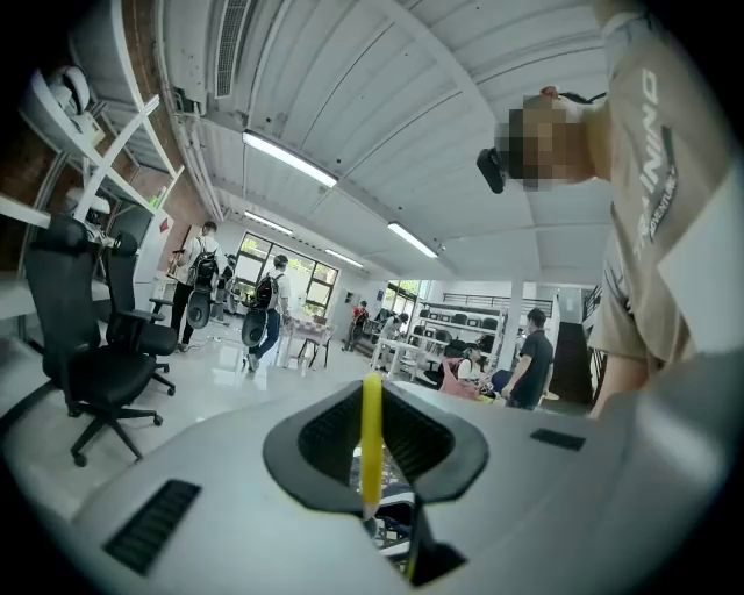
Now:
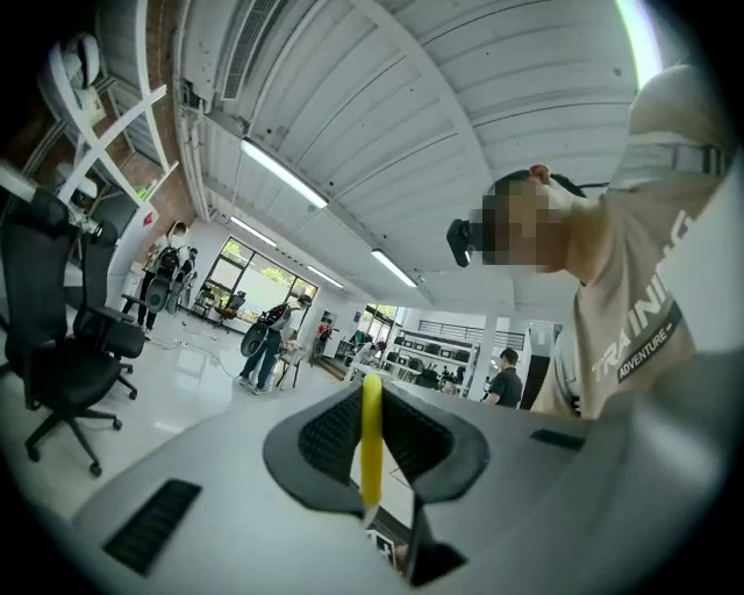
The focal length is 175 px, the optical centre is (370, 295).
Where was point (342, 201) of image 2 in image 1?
[352, 177]
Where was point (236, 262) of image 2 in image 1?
[256, 255]
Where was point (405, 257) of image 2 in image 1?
[423, 227]
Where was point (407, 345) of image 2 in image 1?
[433, 318]
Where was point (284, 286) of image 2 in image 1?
[305, 273]
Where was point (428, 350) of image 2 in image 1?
[454, 320]
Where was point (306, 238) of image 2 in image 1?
[321, 222]
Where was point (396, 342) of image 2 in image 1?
[422, 315]
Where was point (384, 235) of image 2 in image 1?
[398, 206]
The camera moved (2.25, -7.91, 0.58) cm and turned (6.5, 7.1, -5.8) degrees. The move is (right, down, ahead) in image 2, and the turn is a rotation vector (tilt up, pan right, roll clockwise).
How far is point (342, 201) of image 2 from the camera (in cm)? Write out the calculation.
Match in image 1: (352, 177)
Lens distortion: too large to triangulate
Estimated depth ~ 233.3 cm
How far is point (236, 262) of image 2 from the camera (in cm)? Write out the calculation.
Match in image 1: (256, 255)
Lens distortion: too large to triangulate
Estimated depth ~ 455.3 cm
